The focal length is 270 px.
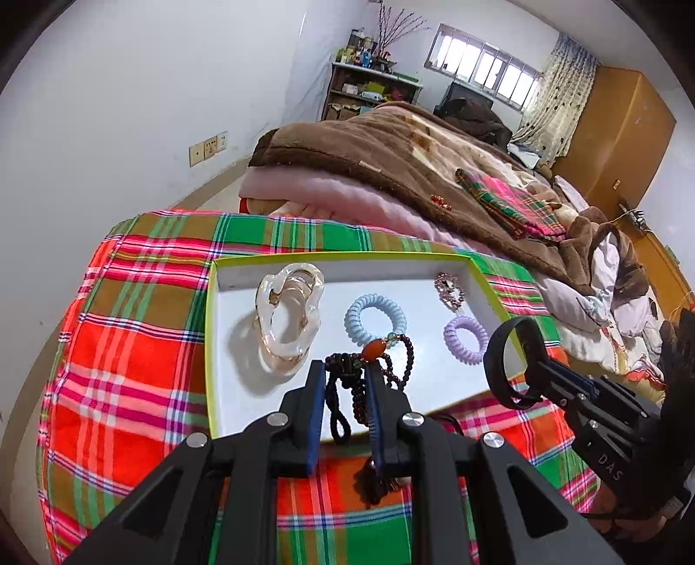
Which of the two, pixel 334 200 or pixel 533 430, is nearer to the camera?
pixel 533 430

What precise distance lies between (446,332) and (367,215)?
0.873 ft

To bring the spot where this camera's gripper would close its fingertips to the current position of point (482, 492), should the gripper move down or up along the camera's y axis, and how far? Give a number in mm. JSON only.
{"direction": "down", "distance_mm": 18}

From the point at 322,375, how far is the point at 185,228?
252 mm

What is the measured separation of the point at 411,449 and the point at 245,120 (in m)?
1.46

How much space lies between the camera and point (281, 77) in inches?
43.40

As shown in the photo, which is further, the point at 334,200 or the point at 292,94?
the point at 292,94

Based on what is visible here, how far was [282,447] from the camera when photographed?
7.0 cm

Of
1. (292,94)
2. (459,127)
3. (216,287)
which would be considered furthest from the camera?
(459,127)

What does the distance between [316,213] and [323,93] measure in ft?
6.33

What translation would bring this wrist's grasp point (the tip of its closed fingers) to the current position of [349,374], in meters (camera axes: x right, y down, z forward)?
(0.003, 0.000, -0.012)

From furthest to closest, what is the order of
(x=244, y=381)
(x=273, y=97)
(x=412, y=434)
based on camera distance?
(x=273, y=97) → (x=244, y=381) → (x=412, y=434)

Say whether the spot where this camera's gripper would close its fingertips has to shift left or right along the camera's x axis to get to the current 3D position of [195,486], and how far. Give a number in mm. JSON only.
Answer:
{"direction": "left", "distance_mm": 37}

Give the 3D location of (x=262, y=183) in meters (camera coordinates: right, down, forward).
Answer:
(-0.150, -0.213, 0.446)

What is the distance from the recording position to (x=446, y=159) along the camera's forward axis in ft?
2.44

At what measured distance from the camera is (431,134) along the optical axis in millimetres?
865

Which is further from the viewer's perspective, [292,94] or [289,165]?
[292,94]

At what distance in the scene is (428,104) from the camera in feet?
6.15

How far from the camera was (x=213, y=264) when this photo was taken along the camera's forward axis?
0.20 metres

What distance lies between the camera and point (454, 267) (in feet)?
0.97

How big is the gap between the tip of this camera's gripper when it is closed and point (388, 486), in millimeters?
96

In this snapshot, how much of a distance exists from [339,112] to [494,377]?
2.31 m

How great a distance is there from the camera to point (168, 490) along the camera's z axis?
4.6 cm

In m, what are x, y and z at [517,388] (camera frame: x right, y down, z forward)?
(0.183, 0.095, 0.227)

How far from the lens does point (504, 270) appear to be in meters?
0.35

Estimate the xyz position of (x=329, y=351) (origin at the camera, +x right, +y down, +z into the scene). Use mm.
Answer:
(-12, 42, 210)

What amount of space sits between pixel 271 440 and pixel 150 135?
3.354ft
